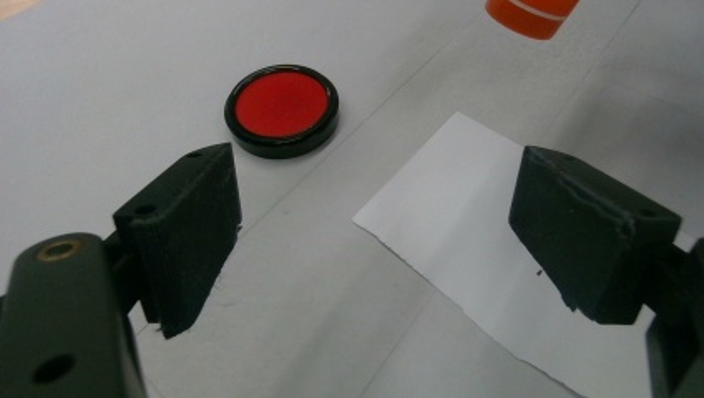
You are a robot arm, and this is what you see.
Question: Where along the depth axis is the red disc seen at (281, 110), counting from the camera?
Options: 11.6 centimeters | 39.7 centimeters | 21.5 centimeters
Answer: 21.5 centimeters

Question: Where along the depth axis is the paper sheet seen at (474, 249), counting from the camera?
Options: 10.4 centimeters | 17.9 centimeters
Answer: 17.9 centimeters

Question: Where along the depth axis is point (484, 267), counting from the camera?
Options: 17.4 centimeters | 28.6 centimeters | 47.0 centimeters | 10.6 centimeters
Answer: 17.4 centimeters

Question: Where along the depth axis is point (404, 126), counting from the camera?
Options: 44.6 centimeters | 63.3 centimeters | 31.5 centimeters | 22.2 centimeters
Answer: 22.2 centimeters

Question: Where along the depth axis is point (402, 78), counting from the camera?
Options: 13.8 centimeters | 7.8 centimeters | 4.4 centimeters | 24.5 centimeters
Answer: 24.5 centimeters

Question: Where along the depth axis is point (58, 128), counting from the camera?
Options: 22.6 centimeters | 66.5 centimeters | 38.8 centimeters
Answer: 22.6 centimeters

